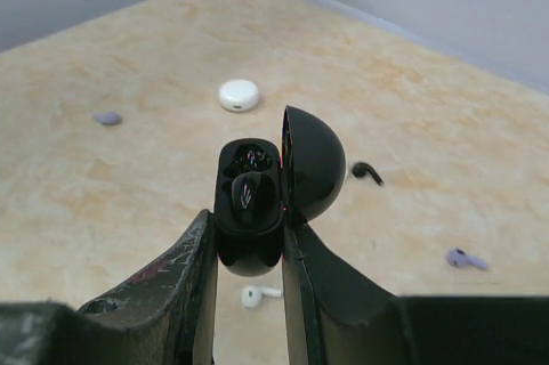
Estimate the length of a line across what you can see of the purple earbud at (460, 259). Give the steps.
True span ≈ 3.0 cm
Edge pixels: (447, 253), (480, 268)
Span in pixels = sqrt((480 - 447)^2 + (268 - 253)^2) = 36 px
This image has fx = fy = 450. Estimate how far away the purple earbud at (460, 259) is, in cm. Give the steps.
Depth = focal length * true span / span in pixels = 450 * 3.0 / 36 = 37.5 cm
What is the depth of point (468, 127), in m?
0.505
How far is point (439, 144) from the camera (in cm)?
48.4
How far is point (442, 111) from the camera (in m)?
0.528
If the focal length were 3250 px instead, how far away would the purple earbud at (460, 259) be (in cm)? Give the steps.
Depth = focal length * true span / span in pixels = 3250 * 3.0 / 36 = 270.8 cm
